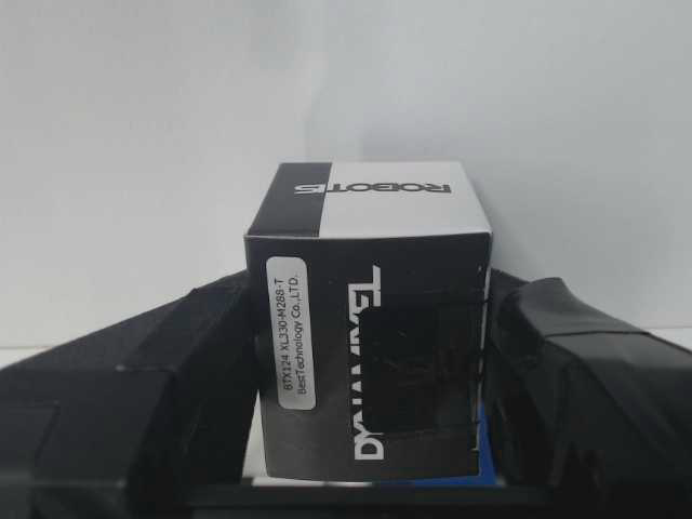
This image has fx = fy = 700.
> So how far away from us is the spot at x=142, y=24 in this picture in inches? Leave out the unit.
7.0
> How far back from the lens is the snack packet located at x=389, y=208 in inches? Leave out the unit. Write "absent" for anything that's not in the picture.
absent
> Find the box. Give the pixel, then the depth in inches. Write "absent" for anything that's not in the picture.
x=368, y=336, 5.3 inches
